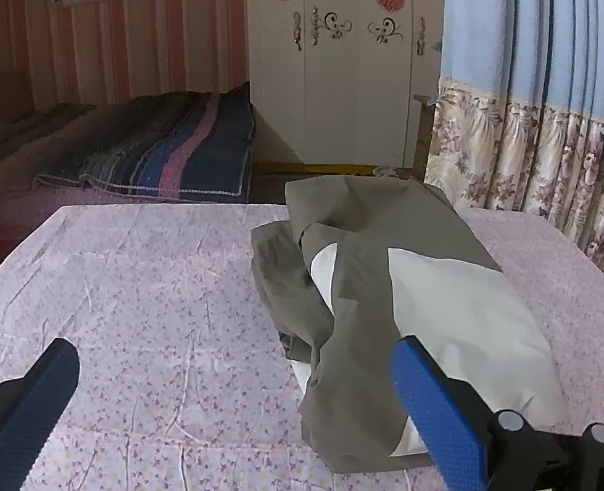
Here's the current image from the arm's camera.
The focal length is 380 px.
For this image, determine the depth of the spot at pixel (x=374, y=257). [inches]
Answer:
13.4 in
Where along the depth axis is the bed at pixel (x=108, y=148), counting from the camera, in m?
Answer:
1.557 m
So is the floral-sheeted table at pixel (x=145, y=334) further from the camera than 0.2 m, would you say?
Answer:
yes
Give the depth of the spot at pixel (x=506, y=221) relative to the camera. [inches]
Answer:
26.3 in
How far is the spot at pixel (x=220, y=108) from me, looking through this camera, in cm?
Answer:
242.5 cm
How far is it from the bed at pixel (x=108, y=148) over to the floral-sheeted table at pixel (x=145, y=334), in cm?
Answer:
147.9 cm
